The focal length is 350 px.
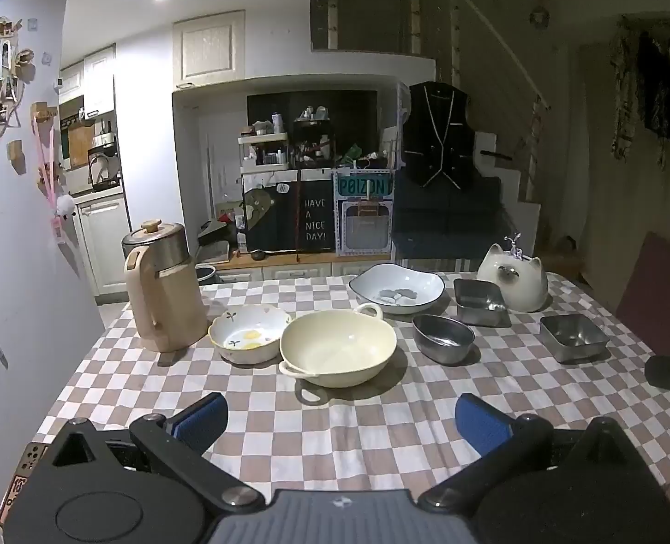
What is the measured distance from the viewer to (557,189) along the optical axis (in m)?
2.529

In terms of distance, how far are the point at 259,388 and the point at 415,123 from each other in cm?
197.4

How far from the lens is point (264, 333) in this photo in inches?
24.40

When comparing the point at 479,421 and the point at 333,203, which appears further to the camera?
the point at 333,203

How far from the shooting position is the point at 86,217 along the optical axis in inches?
81.20

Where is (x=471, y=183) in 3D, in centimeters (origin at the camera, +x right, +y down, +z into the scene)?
(90.2, -61.6, 214.3)

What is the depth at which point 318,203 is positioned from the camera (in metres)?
2.269

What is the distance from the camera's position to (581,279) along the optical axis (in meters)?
2.607

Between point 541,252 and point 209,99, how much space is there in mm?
2933

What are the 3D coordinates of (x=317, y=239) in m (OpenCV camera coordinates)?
(-0.122, -0.227, 2.368)

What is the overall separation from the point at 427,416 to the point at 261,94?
244.6 cm

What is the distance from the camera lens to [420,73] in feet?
6.122

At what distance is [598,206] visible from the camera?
2.352m

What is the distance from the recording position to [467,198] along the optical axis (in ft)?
7.142

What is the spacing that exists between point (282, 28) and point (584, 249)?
3.006 meters

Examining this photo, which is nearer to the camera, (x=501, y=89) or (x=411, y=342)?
(x=411, y=342)

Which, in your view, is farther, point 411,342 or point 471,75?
point 471,75

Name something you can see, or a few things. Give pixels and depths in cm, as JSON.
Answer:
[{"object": "checked table", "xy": [366, 445], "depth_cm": 38.5}, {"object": "cream two-handled ceramic bowl", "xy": [337, 346], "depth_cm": 57.8}, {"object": "small flower-painted bowl", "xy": [249, 333], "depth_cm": 62.0}]
